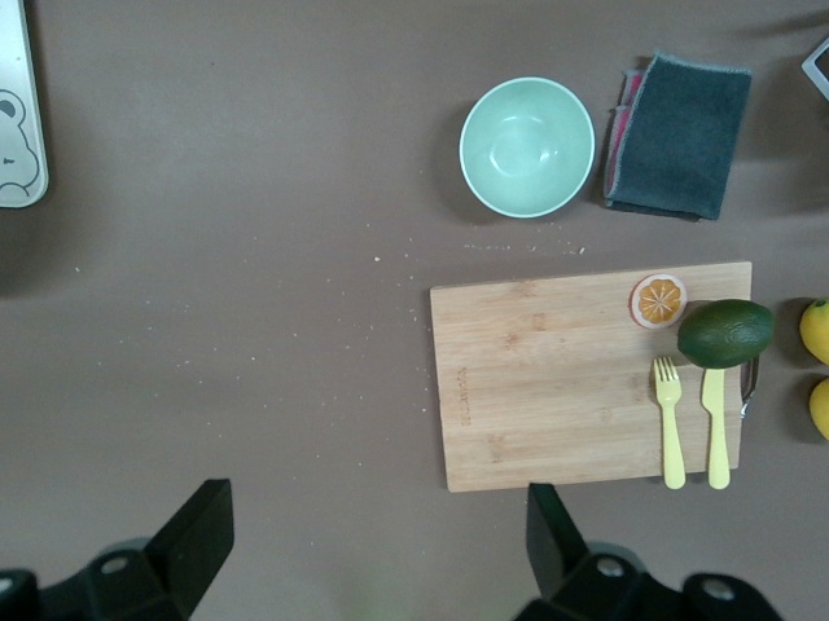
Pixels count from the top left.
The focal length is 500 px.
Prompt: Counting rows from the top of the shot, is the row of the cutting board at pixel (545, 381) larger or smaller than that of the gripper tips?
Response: The row number is smaller for the cutting board at pixel (545, 381).

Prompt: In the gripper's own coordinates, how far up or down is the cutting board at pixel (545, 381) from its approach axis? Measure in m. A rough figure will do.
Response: The gripper's vertical error to the cutting board at pixel (545, 381), expressed in its own frame, is 0.06 m down.

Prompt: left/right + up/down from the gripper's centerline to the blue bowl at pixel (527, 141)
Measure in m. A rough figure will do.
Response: Move the gripper 0.12 m to the right and 0.19 m up.

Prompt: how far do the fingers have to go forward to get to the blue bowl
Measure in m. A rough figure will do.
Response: The blue bowl: 0.34 m.

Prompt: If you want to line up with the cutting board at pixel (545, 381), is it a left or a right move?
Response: It's right for the cutting board.

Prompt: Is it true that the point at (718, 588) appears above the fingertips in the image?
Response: No.

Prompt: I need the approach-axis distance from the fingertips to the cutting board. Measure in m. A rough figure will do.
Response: 0.37 m in the pointing direction.

